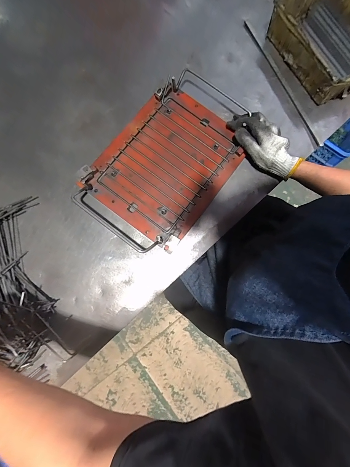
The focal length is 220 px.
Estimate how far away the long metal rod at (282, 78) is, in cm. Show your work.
Opposite edges: (245, 20), (320, 146)
True size ≈ 34.7 cm
Size in the image = √((320 - 245)² + (146 - 20)²) = 147 px
Distance = focal length · true size / size in the image = 220 · 34.7 / 147 = 51.9 cm
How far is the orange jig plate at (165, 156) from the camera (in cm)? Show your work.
Opposite edges: (209, 109), (125, 221)
True size ≈ 29.7 cm
Size in the image = √((209 - 125)² + (221 - 109)²) = 140 px
Distance = focal length · true size / size in the image = 220 · 29.7 / 140 = 46.7 cm
